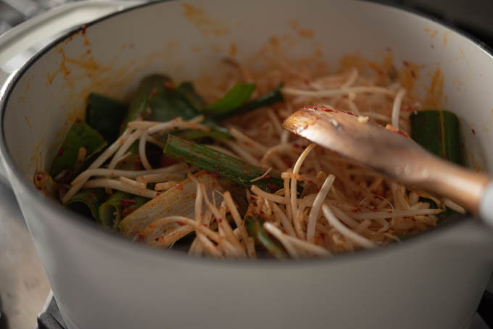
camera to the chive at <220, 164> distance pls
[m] 0.334 metres, roughly.
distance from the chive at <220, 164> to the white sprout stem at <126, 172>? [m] Around 0.044 metres.
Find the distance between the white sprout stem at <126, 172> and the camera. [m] The camera is 0.341 metres from the white sprout stem at <126, 172>.
